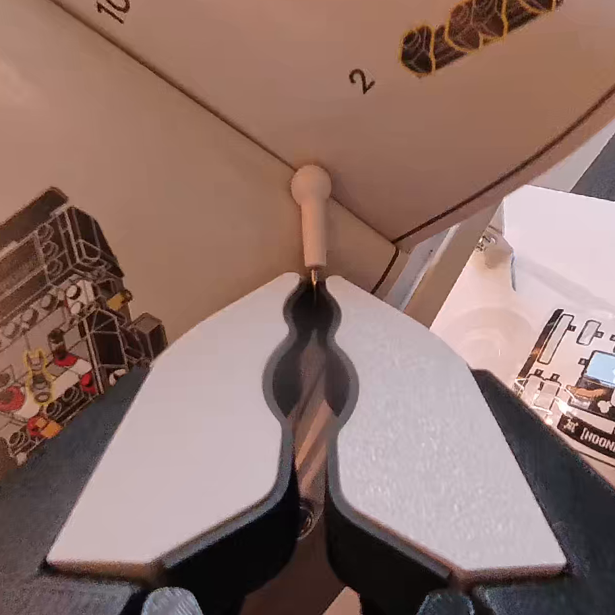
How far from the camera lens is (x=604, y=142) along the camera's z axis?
32.4cm

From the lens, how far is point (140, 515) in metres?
0.069

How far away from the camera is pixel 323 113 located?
13.0 cm

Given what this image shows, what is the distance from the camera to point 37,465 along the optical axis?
0.075 m

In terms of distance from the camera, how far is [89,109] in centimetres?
12.1

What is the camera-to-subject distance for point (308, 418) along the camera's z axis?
5.29 inches
